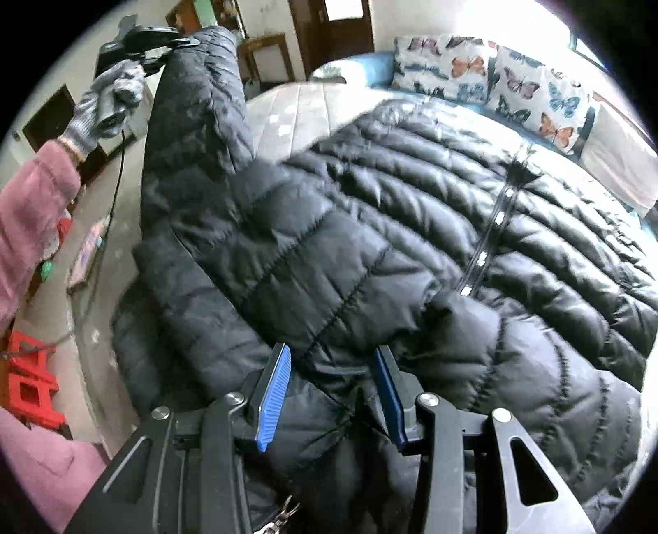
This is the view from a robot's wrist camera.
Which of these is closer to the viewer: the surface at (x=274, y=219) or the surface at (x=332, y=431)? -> the surface at (x=332, y=431)
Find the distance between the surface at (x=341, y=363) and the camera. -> ~0.143 m
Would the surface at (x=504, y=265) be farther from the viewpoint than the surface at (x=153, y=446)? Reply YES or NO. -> YES
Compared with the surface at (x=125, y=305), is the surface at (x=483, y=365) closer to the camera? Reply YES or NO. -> YES
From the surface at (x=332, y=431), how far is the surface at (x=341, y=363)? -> ~0.042 m
